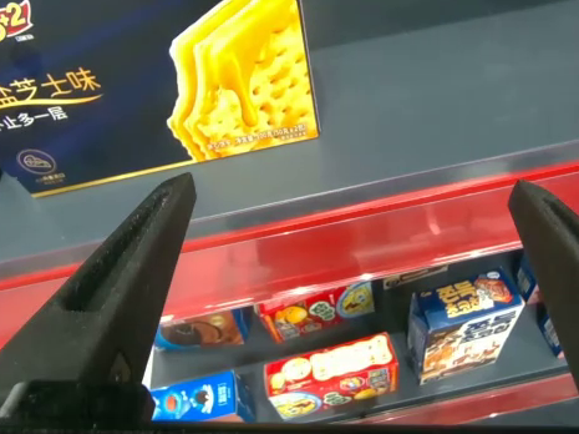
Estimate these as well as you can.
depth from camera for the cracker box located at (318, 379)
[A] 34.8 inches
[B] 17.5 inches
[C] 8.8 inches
[B]
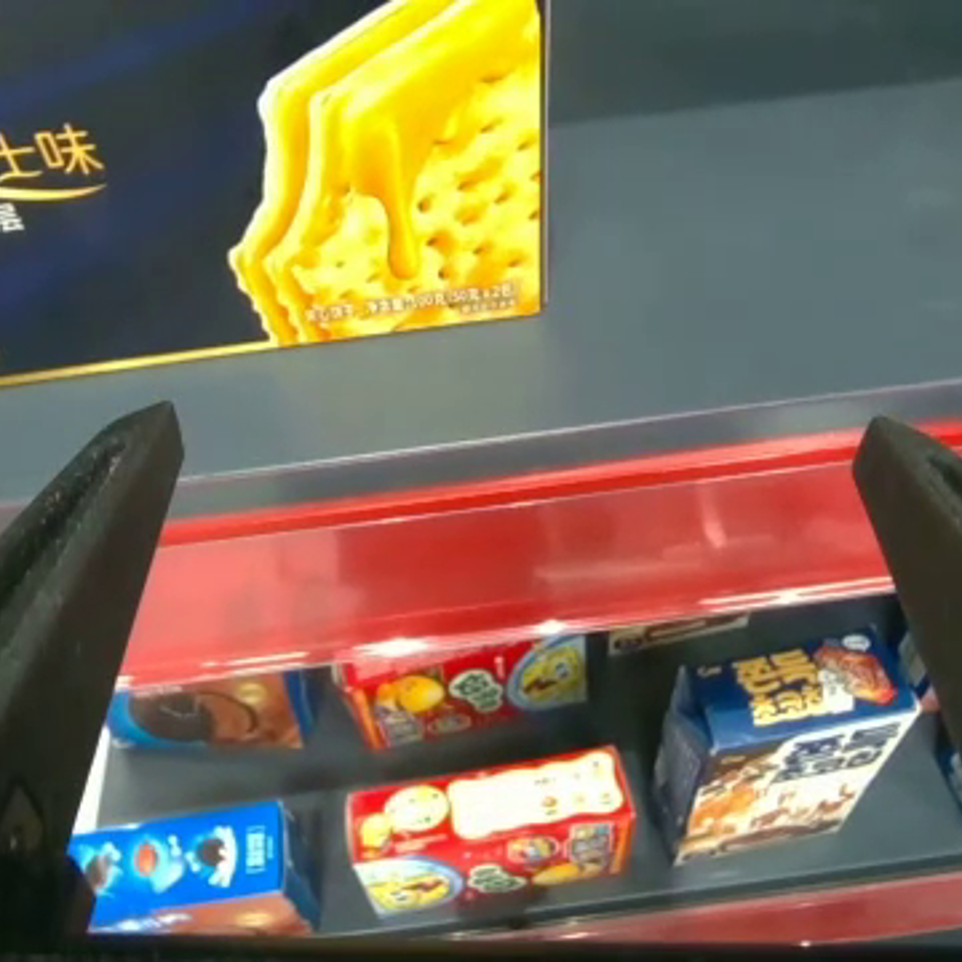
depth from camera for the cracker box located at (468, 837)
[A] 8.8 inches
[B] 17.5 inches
[B]
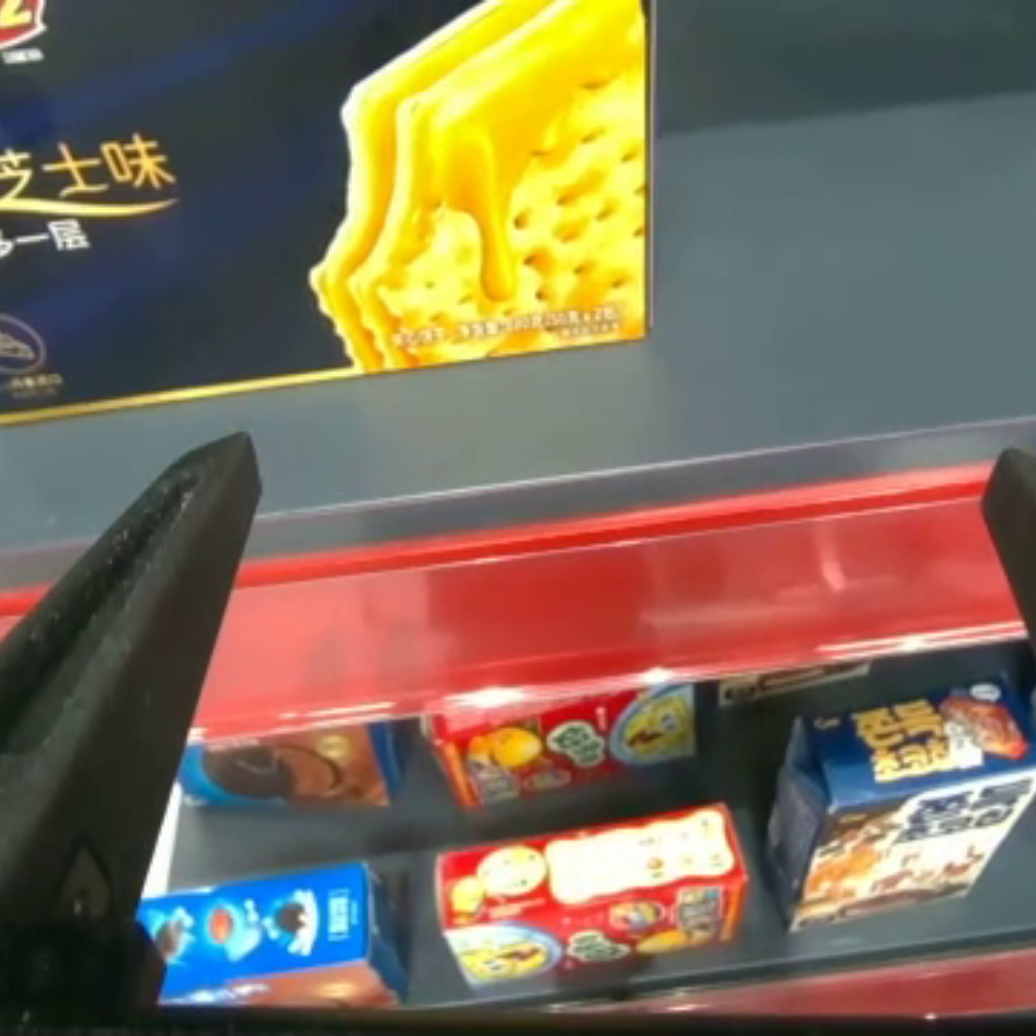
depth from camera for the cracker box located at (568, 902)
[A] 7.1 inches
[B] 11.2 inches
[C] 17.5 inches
[C]
